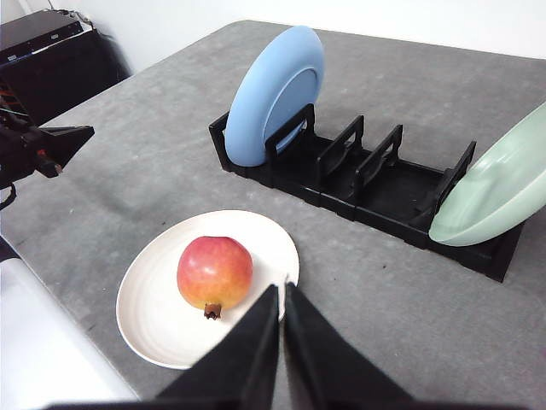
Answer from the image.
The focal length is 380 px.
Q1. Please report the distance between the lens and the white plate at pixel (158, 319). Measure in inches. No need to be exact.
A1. approx. 16 in

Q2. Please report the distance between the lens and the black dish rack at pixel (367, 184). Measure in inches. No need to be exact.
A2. approx. 19 in

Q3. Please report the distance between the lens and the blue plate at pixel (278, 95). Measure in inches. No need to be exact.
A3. approx. 18 in

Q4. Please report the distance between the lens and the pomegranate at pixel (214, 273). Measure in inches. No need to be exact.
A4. approx. 15 in

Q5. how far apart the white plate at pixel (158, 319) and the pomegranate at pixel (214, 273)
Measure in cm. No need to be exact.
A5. approx. 9 cm

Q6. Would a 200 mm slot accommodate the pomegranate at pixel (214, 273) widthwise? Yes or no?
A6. yes

